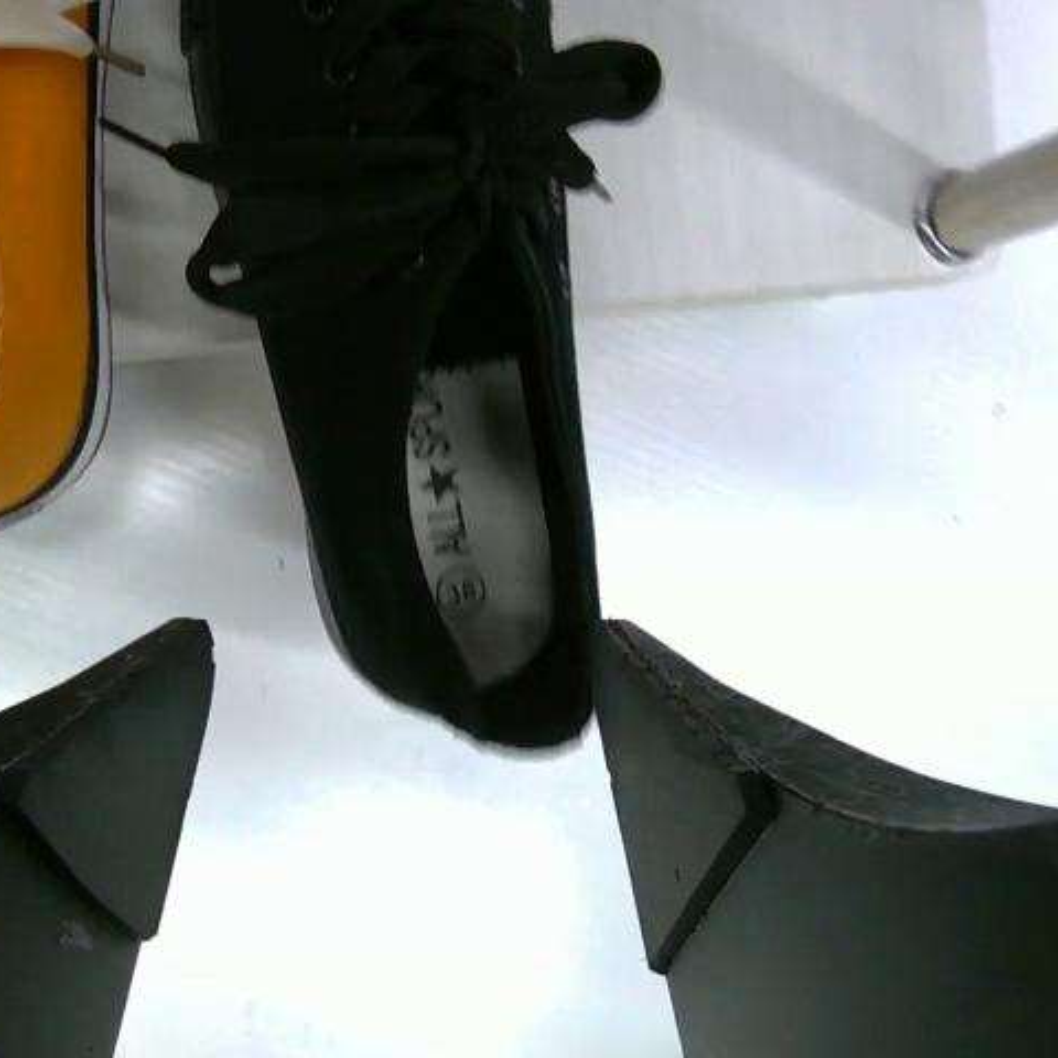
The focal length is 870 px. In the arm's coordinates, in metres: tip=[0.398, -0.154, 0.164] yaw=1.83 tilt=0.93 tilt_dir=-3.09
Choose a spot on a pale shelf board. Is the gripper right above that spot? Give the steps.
Pale shelf board: at (759, 199)
Where the gripper would land: (356, 617)
Gap right in the image ≈ 0.131 m
Gap up in the image ≈ 0.122 m
Image right, in the arm's axes = (cos(yaw), sin(yaw)) = (cos(1.83), sin(1.83)) = (-0.256, 0.967)
Image up, in the arm's axes = (-sin(yaw), cos(yaw)) = (-0.967, -0.256)
Move = gap right × image right + gap up × image up = 0.131 × (-0.256, 0.967) + 0.122 × (-0.967, -0.256) = (-0.152, 0.095) m
Goal = tip + move = (0.398, -0.154) + (-0.152, 0.095) = (0.246, -0.059) m
Distance to move = √((-0.152)² + 0.095²) = 0.179 m
Lined up (within 0.02 m)? 0.179 ≥ 0.02, so no
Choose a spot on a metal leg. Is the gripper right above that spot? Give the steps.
Metal leg: at (1034, 186)
Where the gripper would land: (356, 617)
Gap right in the image ≈ 0.194 m
Gap up in the image ≈ 0.117 m
Image right, in the arm's axes = (cos(yaw), sin(yaw)) = (cos(1.83), sin(1.83)) = (-0.256, 0.967)
Image up, in the arm's axes = (-sin(yaw), cos(yaw)) = (-0.967, -0.256)
Move = gap right × image right + gap up × image up = 0.194 × (-0.256, 0.967) + 0.117 × (-0.967, -0.256) = (-0.163, 0.158) m
Goal = tip + move = (0.398, -0.154) + (-0.163, 0.158) = (0.235, 0.004) m
Distance to move = √((-0.163)² + 0.158²) = 0.227 m
Lined up (within 0.02 m)? 0.227 ≥ 0.02, so no
